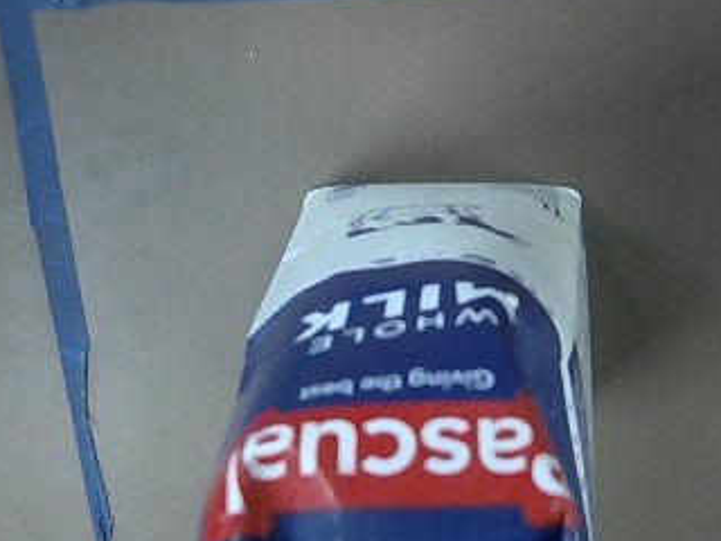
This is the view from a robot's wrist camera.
Work out how far the point at x=604, y=494 is from the camera's viewpoint. [inches] Answer: 12.3
At what distance from the camera does the point at x=713, y=273 appear in inches? Answer: 11.3
Let me know the depth of the point at x=397, y=291. [inches] Answer: 6.6
Quick check: how far is the point at x=604, y=494 from the point at x=713, y=273 in inches? Answer: 3.0
